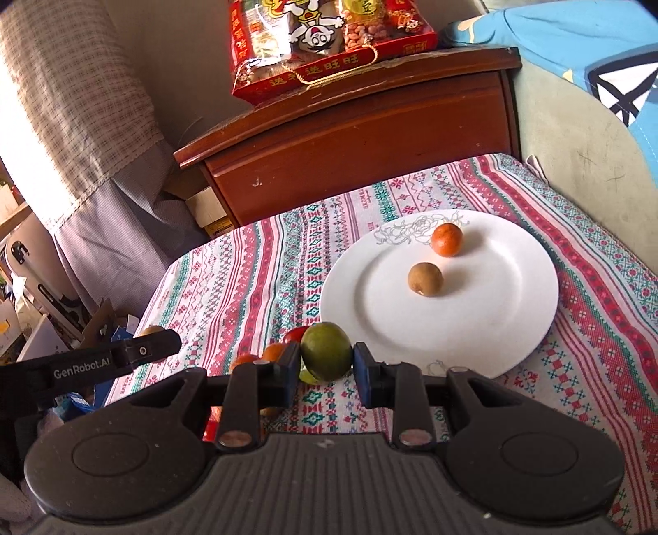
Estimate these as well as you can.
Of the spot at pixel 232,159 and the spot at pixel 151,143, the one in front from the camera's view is the spot at pixel 232,159.
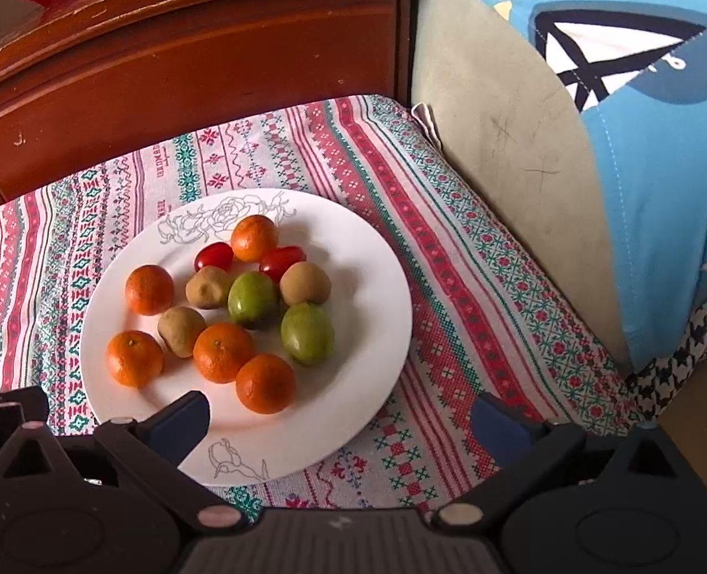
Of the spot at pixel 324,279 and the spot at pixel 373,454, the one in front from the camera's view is the spot at pixel 373,454.
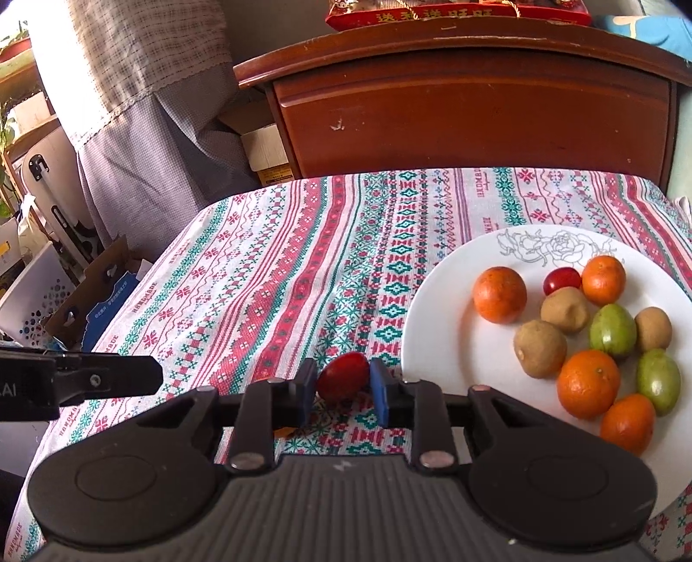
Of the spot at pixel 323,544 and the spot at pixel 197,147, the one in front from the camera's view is the spot at pixel 323,544.
